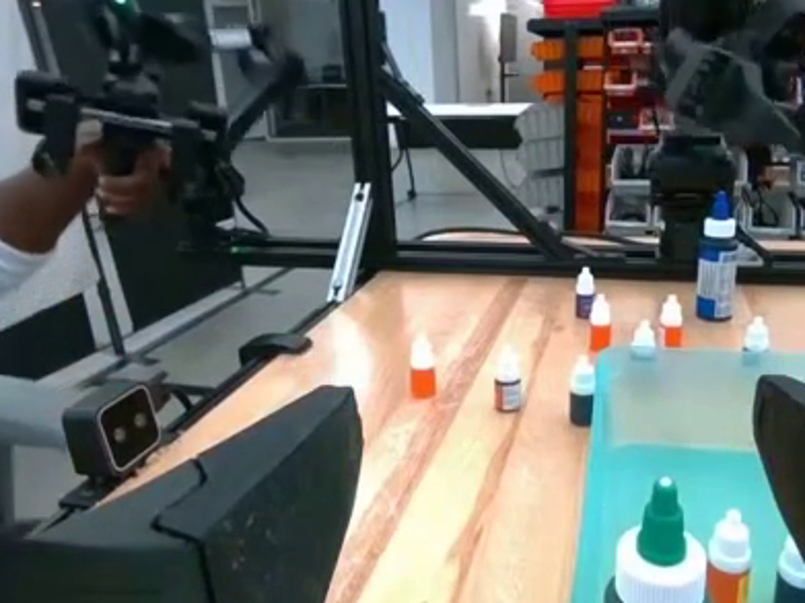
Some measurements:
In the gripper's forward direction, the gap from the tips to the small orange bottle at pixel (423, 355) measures 14in.
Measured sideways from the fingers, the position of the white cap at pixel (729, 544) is 4in right.
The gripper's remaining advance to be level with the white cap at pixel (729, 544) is 5in.
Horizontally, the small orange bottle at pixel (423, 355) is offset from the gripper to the left.
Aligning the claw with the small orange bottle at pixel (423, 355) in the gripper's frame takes 3in left and 7in down.
